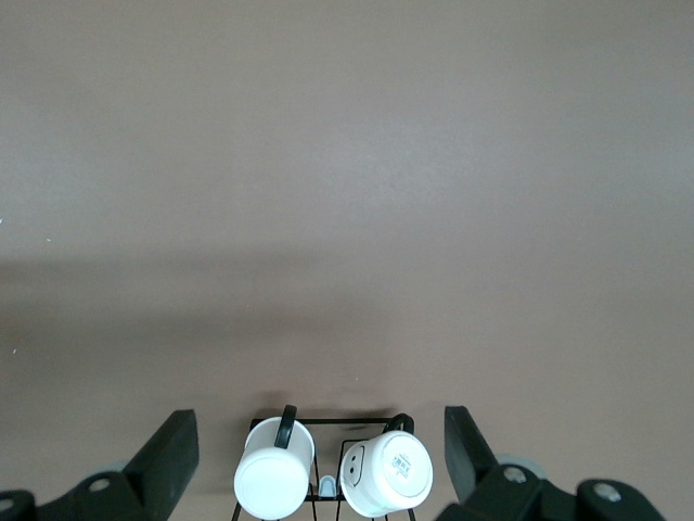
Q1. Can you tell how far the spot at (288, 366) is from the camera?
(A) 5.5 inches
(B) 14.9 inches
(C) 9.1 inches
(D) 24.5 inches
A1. D

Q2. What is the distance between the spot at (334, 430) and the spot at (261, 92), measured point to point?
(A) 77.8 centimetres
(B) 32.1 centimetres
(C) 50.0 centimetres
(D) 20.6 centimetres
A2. C

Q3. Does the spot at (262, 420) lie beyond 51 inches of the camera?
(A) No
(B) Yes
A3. A

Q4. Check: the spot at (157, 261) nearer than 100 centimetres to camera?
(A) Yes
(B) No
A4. A

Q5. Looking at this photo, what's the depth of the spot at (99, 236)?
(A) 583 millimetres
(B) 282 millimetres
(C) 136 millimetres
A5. A

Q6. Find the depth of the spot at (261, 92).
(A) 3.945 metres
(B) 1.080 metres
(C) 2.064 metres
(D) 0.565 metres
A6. D

